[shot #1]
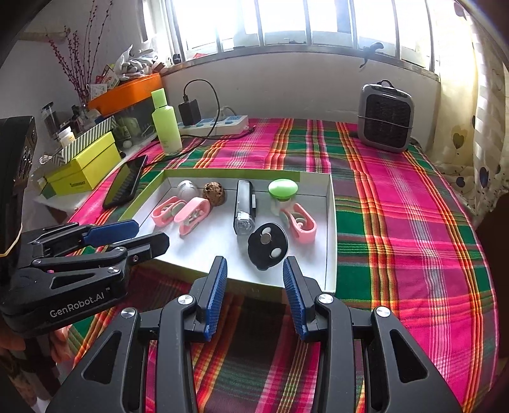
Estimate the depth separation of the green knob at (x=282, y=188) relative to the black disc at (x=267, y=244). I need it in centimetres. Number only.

3.4

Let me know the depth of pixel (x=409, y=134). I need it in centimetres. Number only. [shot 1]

27.0

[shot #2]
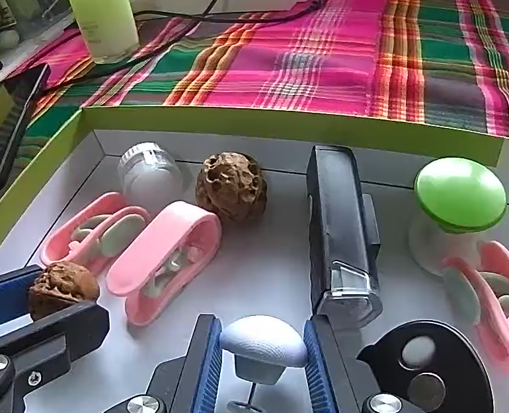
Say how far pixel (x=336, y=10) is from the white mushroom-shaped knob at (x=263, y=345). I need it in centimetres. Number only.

31.5

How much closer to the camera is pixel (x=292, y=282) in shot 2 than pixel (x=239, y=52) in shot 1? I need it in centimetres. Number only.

29.9

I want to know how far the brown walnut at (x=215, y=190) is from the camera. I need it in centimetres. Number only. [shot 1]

23.4

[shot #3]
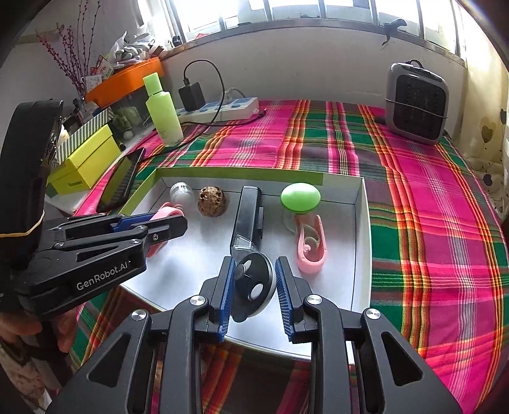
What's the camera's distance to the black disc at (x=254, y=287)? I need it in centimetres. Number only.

10.5

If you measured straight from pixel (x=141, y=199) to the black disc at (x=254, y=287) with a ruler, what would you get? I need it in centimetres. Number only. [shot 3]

18.5

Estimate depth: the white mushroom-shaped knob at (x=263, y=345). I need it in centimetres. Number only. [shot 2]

10.7

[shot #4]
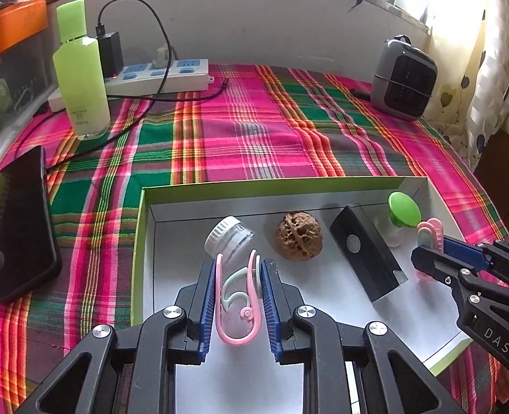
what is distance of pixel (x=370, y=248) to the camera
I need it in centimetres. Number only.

13.7

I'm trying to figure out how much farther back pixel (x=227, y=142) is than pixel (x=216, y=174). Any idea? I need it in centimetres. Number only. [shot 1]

13.8

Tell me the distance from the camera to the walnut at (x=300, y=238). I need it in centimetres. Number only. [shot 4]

13.6

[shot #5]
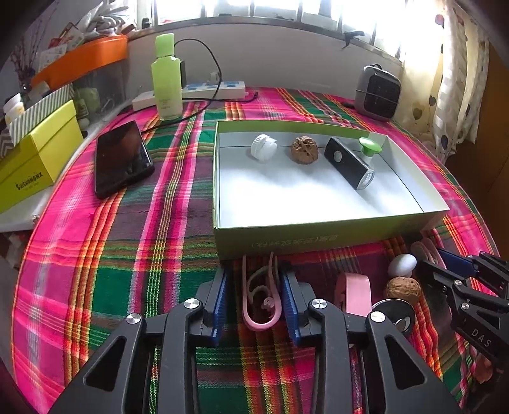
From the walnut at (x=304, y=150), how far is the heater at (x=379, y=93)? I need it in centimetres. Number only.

34.6

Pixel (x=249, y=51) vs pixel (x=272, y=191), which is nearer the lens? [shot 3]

pixel (x=272, y=191)

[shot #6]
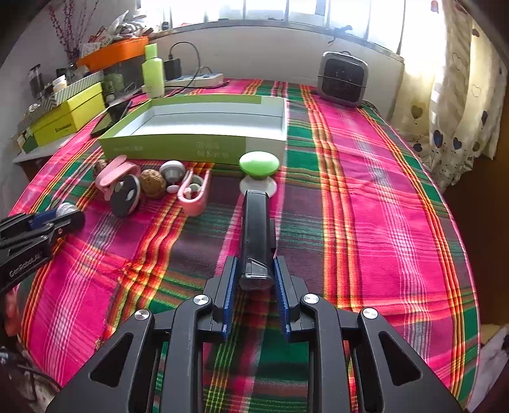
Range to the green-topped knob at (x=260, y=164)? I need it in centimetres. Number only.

15.6

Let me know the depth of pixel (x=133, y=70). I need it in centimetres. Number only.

47.1

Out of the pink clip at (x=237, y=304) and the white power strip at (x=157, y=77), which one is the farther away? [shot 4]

white power strip

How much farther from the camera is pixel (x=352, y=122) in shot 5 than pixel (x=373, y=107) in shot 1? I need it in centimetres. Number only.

5.1

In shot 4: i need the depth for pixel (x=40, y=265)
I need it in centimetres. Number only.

10.9

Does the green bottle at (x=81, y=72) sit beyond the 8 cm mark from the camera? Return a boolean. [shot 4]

true

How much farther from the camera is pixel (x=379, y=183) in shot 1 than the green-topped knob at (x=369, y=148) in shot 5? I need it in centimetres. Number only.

5.6

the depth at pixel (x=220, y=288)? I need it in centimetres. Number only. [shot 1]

9.7

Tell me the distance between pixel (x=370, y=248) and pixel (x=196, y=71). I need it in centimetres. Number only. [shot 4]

29.2

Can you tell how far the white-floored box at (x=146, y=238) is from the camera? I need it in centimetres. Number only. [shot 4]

12.7

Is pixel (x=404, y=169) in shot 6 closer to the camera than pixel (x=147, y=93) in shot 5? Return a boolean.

true

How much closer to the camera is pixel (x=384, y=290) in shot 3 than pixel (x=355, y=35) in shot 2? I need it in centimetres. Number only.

16.4

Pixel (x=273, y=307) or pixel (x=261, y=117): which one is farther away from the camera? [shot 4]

pixel (x=261, y=117)

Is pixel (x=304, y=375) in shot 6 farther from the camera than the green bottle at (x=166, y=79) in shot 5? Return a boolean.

false

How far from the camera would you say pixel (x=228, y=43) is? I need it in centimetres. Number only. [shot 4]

40.3

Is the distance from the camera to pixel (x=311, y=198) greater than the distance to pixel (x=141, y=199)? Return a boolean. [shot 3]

false

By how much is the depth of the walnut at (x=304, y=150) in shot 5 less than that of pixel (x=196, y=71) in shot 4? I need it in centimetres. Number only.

8.3

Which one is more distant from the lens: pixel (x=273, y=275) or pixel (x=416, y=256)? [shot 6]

pixel (x=416, y=256)

